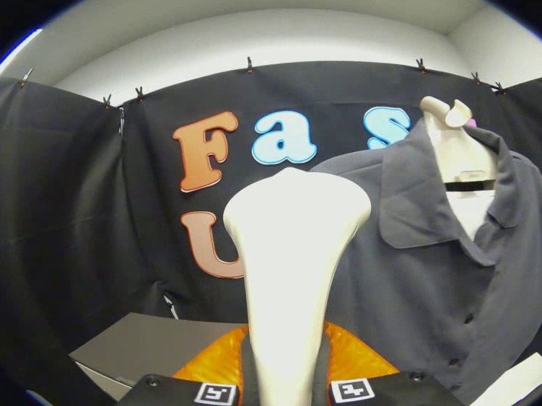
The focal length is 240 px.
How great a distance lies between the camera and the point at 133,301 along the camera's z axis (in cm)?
88.1

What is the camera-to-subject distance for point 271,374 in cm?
7.7

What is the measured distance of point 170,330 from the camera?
0.497 metres

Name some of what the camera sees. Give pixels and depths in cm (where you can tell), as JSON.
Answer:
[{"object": "grey shirt", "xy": [429, 274], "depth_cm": 21.1}, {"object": "upright steamer", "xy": [289, 259]}]

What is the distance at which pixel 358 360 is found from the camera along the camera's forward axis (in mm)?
73

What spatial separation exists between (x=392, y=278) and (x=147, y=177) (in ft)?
3.729

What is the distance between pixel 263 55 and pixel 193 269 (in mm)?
1289

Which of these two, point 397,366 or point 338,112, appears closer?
point 397,366

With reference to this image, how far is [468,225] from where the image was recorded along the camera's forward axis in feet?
0.679

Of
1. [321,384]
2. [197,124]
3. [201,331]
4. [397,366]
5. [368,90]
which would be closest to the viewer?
[321,384]

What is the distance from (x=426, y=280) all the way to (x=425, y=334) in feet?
0.299

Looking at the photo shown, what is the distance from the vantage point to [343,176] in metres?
0.265

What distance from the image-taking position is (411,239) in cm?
21.8

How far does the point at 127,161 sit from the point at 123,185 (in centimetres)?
14.3

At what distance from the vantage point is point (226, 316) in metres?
0.972

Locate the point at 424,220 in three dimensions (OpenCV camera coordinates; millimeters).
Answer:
(163, 17, 215)

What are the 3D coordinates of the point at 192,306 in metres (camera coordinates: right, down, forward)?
(-0.415, 0.595, 1.058)

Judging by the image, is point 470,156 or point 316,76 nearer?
point 470,156
